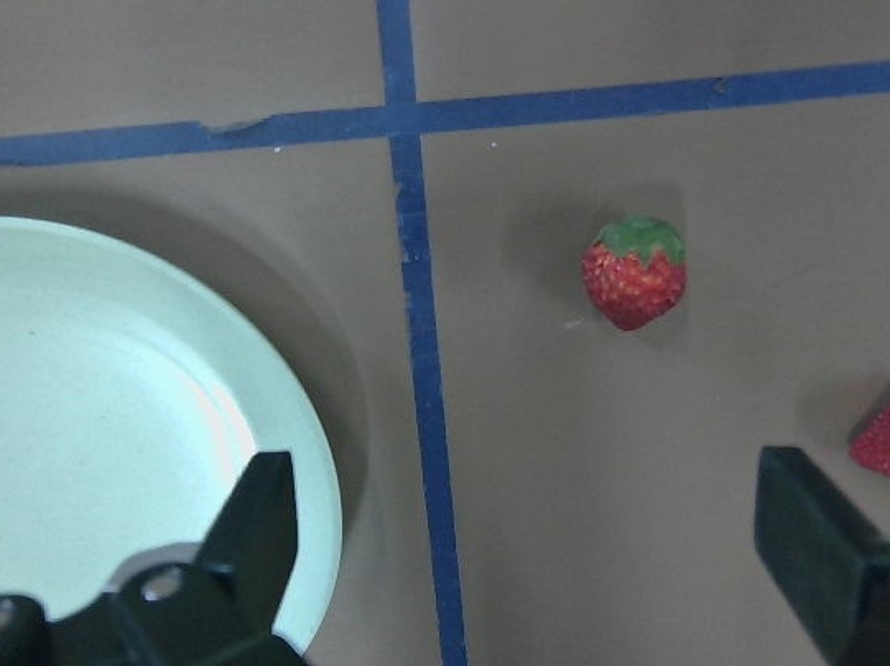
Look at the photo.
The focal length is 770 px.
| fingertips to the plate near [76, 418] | 17.1 centimeters. |
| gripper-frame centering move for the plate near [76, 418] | Left: 14.4 centimeters / down: 2.6 centimeters. |
